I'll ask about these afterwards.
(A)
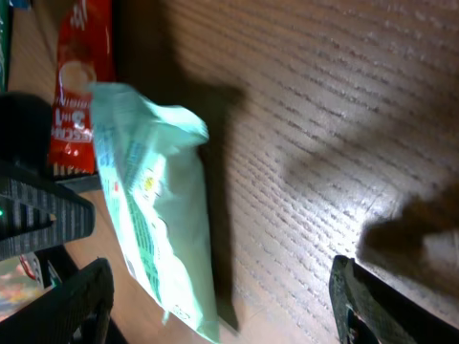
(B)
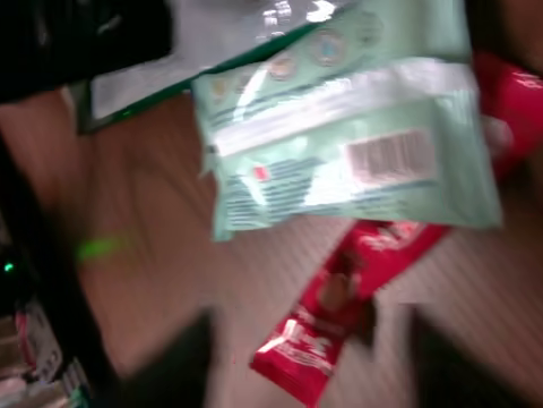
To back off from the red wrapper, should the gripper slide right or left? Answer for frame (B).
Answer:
left
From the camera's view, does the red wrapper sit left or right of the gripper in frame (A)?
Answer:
left
